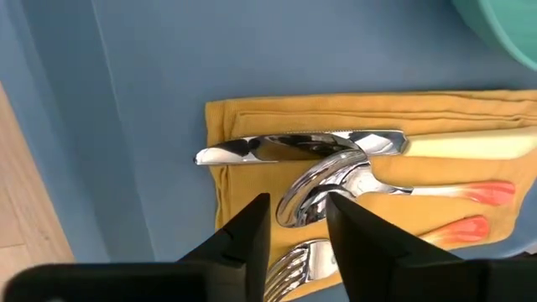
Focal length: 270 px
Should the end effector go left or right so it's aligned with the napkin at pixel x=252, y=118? Left
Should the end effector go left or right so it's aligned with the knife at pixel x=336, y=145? Right
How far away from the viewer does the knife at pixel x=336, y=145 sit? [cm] About 11.4 centimeters
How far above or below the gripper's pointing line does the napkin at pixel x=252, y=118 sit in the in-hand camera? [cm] Up 3.4 centimeters
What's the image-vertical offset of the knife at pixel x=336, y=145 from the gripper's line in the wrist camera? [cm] Up 2.0 centimeters
